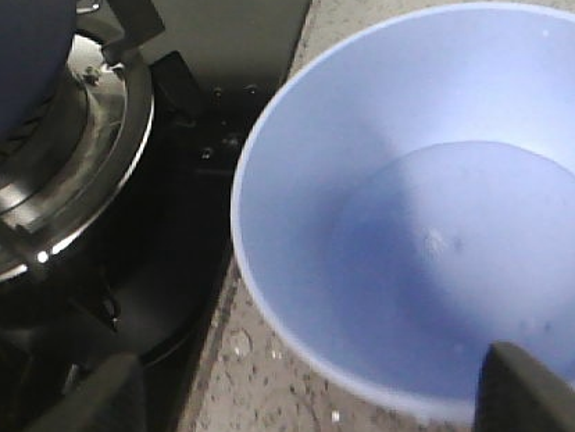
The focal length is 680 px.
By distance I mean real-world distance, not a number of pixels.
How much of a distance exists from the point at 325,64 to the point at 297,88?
0.045 feet

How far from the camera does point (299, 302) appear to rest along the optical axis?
0.233m

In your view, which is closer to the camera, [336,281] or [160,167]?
[336,281]

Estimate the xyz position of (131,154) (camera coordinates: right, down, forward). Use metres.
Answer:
(-0.076, -0.030, 0.334)

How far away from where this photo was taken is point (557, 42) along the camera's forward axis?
0.791 feet

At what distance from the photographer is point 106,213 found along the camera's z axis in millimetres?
323

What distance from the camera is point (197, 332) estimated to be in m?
0.282

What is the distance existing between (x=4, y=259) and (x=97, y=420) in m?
0.249

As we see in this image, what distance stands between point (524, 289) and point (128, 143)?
0.198 m

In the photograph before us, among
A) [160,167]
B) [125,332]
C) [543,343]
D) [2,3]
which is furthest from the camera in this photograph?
[160,167]

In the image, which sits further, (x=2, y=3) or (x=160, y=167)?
(x=160, y=167)

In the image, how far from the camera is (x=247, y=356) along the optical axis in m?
0.275

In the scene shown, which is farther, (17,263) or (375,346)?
(17,263)

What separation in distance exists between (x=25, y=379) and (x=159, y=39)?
0.197 meters

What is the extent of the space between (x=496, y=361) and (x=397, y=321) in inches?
6.01

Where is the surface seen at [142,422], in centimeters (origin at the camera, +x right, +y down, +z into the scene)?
(-2.3, 3.3, 11.1)

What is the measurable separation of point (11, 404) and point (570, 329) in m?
0.221

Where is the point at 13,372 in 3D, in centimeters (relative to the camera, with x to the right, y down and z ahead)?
(-11.6, 6.6, 29.5)

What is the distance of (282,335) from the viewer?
19.5 cm

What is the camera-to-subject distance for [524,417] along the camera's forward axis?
0.305ft

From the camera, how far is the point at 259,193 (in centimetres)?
23.6

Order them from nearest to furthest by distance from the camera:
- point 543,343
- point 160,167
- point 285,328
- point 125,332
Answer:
point 285,328, point 543,343, point 125,332, point 160,167

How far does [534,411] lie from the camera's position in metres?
0.090
